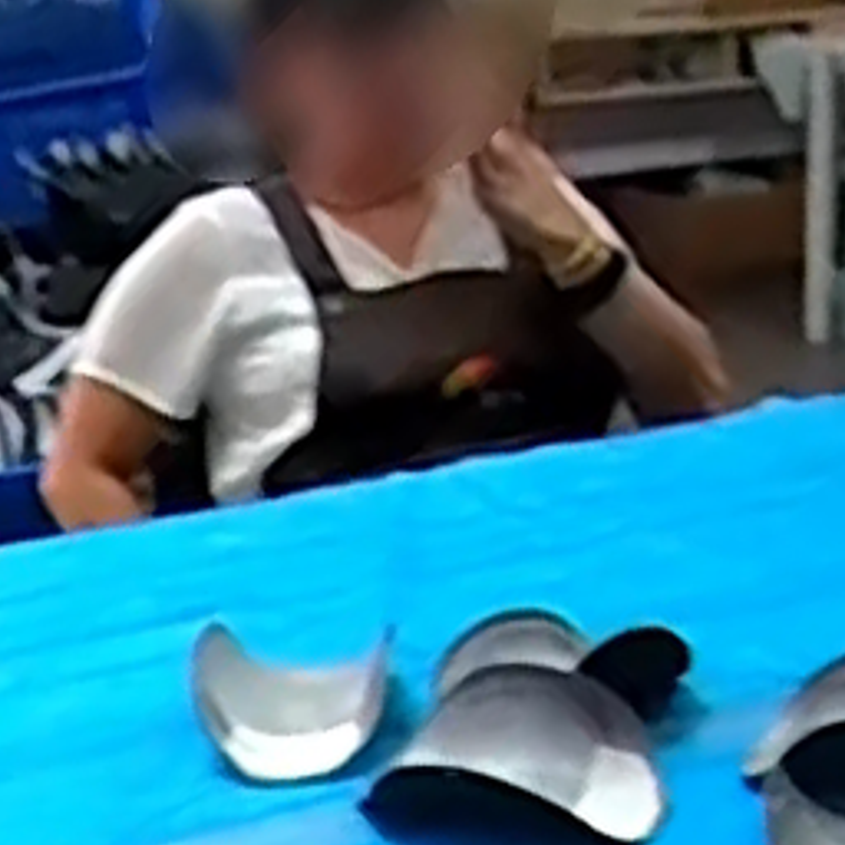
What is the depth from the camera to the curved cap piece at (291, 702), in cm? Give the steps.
Edge pixels: (191, 690), (387, 690)
True size across the view ≈ 10.1 cm
Apparent size = 387 − 191 = 196 px
Focal length ≈ 1960 px
Distance from the camera = focal length × true size / apparent size = 1960 × 10.1 / 196 = 101.0 cm
